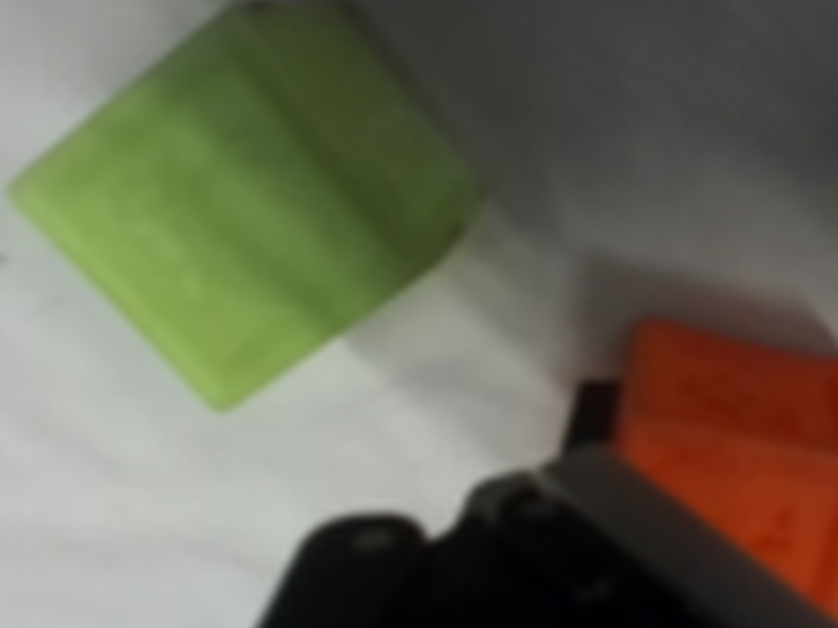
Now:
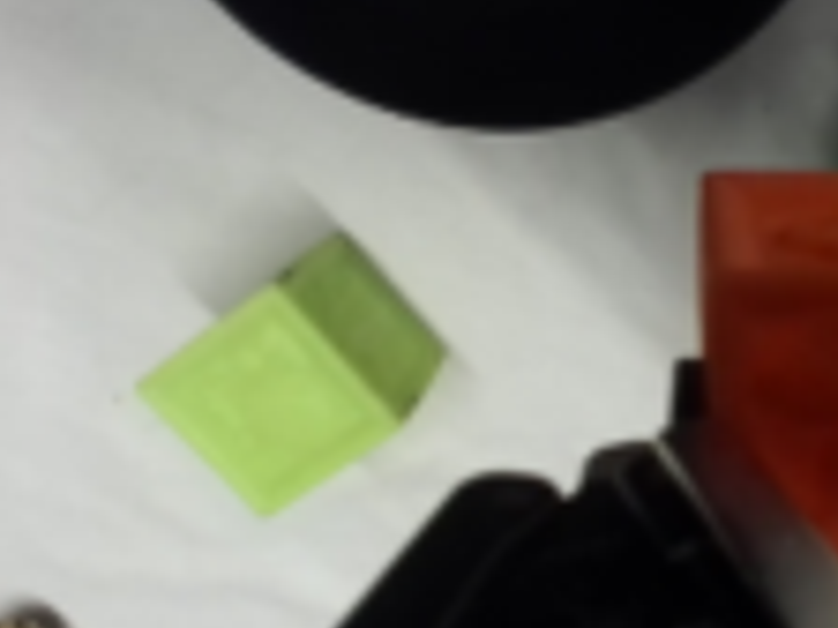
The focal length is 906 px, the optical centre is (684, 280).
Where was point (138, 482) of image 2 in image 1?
[34, 389]
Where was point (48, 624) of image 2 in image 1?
out of view
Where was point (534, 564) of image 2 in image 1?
on the gripper
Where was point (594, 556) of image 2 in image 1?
on the gripper
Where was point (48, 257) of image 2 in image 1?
out of view
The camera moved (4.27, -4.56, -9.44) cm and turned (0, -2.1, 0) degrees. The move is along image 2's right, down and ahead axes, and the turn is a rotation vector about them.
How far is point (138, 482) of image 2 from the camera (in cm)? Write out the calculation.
In image 1: (34, 389)
Lens distortion: small
Corrected for the turn = (34, 389) rotated by (0, 2.1, 0) degrees = (83, 386)
Parallax in y = 386 - 482 = -96 px
Pixels from centre = 386 - 280 = 106 px
Depth = (focal length * move down - pixels from centre * move ahead) / parallax = (906 * (-4.56) - 106 * (-9.44)) / (-96) = (-4131.36 - (-1000.64)) / (-96) = -3130.72 / (-96) = 32.6 cm
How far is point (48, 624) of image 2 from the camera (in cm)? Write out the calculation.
In image 1: out of view, so can't triangulate
Depth ≈ 34.3 cm
